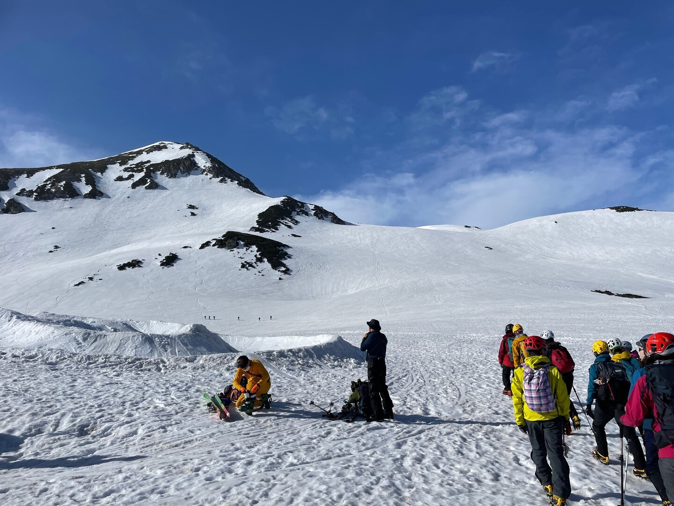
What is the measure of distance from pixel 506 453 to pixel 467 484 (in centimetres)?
162

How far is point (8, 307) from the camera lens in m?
44.4

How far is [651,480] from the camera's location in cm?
484

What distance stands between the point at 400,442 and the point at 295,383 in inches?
244

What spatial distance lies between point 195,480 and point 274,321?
36154mm

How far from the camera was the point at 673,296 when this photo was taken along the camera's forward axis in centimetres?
4575

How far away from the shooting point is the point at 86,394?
374 inches

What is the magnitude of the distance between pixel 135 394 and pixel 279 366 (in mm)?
5904

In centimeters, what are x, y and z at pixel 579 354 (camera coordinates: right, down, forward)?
(1078, 451, 1673)

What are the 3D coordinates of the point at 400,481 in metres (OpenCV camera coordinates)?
(0.93, 3.33, 5.47)

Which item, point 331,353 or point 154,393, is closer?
point 154,393

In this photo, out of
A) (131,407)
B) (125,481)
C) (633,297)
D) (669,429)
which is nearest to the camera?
(669,429)

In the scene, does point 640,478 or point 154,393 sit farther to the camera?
point 154,393

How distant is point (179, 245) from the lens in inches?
2958

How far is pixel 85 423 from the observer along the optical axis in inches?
301

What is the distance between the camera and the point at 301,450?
6.57m

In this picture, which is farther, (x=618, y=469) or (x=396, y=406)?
(x=396, y=406)

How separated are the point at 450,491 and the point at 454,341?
18317 mm

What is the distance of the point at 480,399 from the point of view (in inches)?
404

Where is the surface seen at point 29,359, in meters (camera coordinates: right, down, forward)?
(-10.06, 3.46, 12.28)

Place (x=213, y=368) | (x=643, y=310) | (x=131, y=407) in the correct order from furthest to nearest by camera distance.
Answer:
1. (x=643, y=310)
2. (x=213, y=368)
3. (x=131, y=407)

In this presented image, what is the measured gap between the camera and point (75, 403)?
871cm

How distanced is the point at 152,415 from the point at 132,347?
7044 mm
